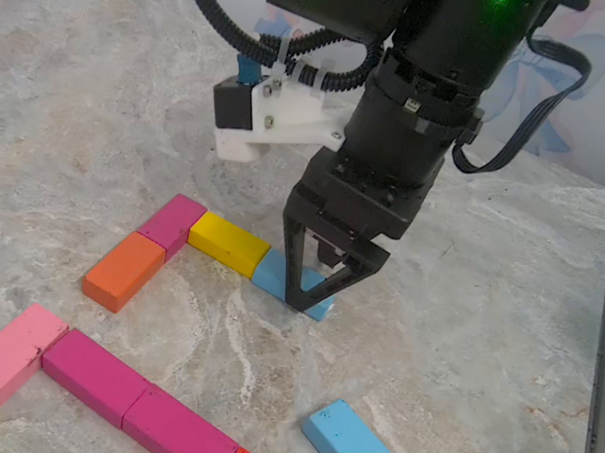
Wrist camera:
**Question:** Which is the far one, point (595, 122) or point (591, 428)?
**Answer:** point (595, 122)

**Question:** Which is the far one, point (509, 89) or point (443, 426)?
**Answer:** point (509, 89)

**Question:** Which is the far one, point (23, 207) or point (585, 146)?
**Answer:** point (585, 146)

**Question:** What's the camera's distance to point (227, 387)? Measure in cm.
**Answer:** 31.4

